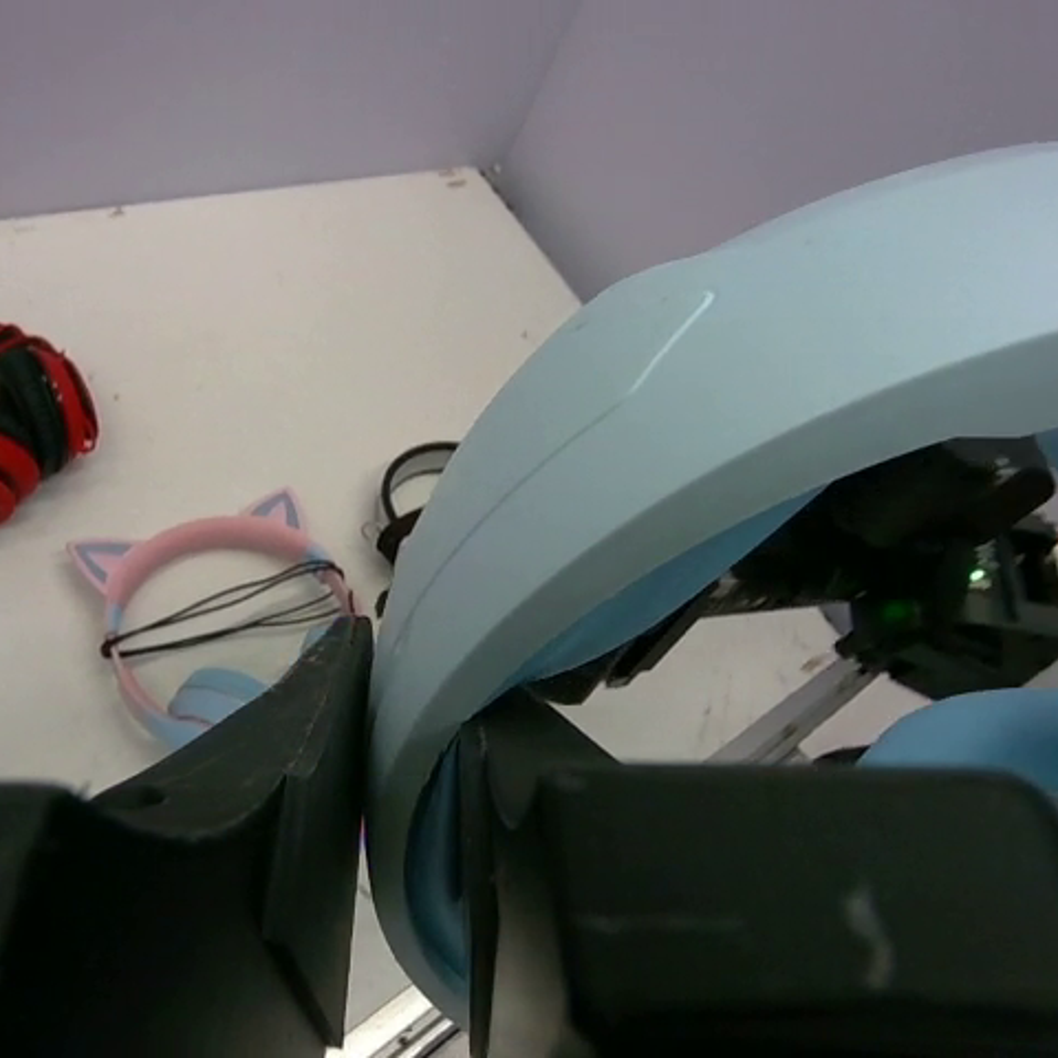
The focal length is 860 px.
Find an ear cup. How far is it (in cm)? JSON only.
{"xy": [25, 395], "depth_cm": 57.0}
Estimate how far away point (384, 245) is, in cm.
90.1
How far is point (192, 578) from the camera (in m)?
0.632
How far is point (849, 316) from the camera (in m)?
0.071
